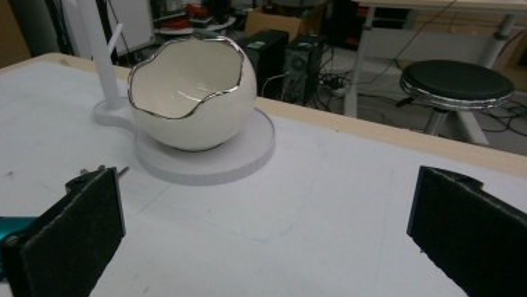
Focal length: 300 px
Q1. Not the length, the width: how wide is the bowl seen at [189, 89]?
1) 23.8 centimeters 2) 13.1 centimeters
A1. 2

